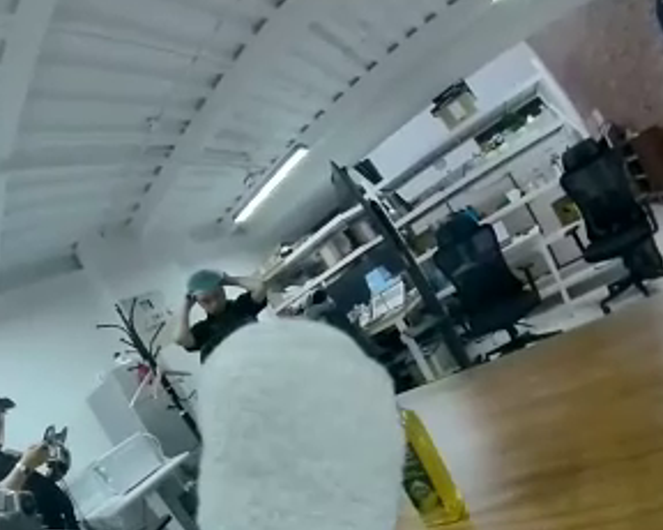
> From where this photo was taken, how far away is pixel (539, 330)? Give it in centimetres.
Roughly 265.6 centimetres.
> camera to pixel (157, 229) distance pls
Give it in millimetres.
Roughly 3925 millimetres.
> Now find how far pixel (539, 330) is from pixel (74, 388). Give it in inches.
Roughly 152.5 inches.
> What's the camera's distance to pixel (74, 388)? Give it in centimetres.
Roughly 228.6 centimetres.
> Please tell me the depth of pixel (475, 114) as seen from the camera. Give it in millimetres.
Roughly 3225 millimetres.
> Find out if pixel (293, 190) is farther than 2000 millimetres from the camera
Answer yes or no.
Yes.
